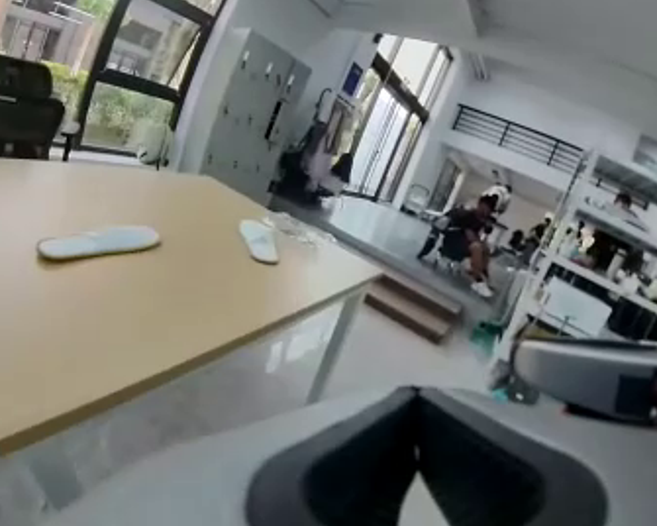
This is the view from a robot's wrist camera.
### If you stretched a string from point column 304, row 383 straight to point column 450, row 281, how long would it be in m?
The actual distance between point column 304, row 383 and point column 450, row 281 is close to 2.02 m.

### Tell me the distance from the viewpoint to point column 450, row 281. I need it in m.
The range from the camera to point column 450, row 281 is 2.85 m.

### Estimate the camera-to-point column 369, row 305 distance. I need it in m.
Point column 369, row 305 has a depth from the camera of 2.38 m.

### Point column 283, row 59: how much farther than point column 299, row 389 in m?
Along the optical axis, point column 283, row 59 is offset behind point column 299, row 389 by 1.18 m.

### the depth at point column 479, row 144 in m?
From the viewpoint of this photo, point column 479, row 144 is 4.56 m away.

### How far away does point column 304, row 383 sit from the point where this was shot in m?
Along the camera's viewing axis, point column 304, row 383 is 1.40 m out.

